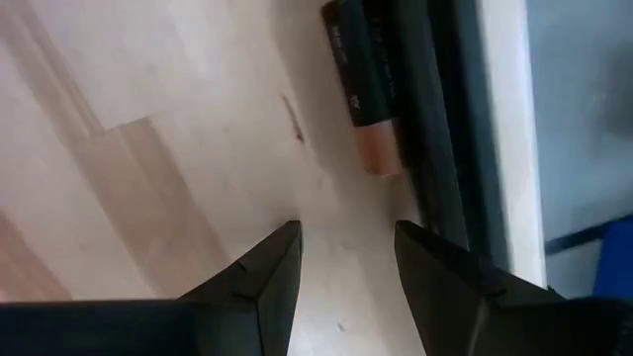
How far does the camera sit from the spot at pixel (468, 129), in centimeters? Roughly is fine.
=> Its depth is about 9 cm.
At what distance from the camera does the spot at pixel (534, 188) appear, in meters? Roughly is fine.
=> Its depth is about 0.11 m.
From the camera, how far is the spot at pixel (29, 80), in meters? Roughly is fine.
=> 0.09 m from the camera.
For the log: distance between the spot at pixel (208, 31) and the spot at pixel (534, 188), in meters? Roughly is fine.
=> Around 0.12 m, point to point.
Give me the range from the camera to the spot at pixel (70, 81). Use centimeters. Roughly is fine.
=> Roughly 9 cm.
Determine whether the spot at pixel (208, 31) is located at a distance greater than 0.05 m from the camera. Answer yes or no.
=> Yes
